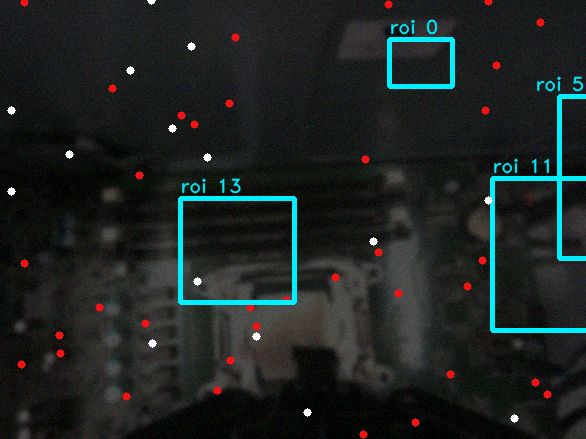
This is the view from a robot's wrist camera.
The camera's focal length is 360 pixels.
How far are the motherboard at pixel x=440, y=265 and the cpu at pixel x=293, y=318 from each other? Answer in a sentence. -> It's about 3.5 inches.
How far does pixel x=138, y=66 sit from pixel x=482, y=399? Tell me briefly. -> About 9.0 inches.
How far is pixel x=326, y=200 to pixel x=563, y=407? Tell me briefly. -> Looks like 7.3 inches.
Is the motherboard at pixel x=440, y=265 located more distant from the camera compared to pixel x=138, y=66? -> yes
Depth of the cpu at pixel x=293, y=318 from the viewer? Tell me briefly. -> Looks like 7.5 inches.
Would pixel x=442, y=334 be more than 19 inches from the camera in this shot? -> no
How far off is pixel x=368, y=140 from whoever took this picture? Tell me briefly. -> Roughly 7.1 inches from the viewpoint.
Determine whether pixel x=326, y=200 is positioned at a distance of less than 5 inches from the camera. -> no
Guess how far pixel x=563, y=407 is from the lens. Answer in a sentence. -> The depth is 8.3 inches.
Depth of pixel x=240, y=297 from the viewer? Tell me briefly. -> About 7.5 inches from the camera.
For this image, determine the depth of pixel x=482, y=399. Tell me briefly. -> Roughly 7.8 inches from the viewpoint.
